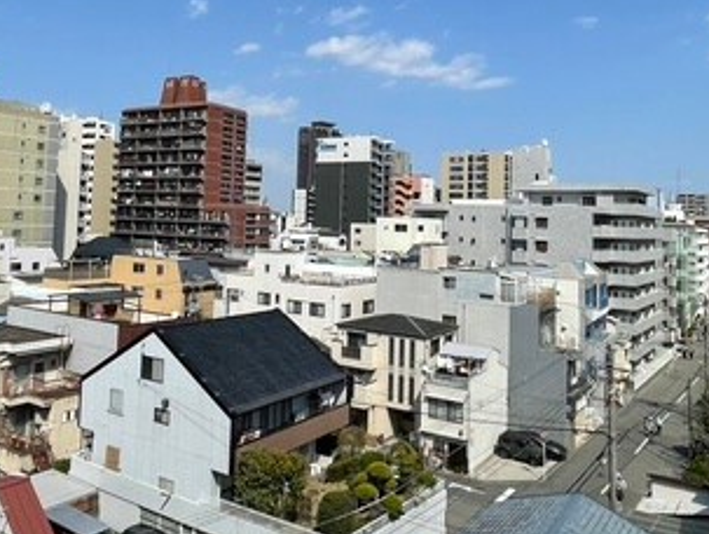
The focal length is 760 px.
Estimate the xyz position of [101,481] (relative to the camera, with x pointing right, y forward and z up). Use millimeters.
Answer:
(-8632, 26264, -7150)

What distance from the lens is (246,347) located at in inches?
1082

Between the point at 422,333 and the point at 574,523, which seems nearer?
the point at 574,523

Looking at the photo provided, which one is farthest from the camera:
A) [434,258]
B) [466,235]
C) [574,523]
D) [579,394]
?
[466,235]

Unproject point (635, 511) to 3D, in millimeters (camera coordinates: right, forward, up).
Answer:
(9850, 28607, -8492)

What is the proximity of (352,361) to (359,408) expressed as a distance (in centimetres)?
221

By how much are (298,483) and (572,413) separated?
2136 cm

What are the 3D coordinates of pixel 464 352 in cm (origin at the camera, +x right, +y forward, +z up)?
(464, 3354, -353)

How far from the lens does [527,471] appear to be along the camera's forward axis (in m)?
33.4

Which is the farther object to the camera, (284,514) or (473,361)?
(473,361)

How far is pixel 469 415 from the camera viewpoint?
3254 centimetres

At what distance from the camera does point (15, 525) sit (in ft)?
43.1

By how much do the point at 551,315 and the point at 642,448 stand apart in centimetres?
736

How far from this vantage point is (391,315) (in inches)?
1512

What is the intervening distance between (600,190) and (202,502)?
1640 inches

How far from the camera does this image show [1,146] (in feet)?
235

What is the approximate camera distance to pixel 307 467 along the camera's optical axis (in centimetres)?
2637

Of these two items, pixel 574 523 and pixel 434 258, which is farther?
pixel 434 258

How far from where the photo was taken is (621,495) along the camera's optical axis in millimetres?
30354

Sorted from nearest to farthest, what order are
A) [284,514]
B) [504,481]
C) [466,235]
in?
1. [284,514]
2. [504,481]
3. [466,235]

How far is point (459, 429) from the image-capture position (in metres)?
32.5

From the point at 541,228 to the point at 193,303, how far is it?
85.5ft

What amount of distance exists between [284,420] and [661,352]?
147ft
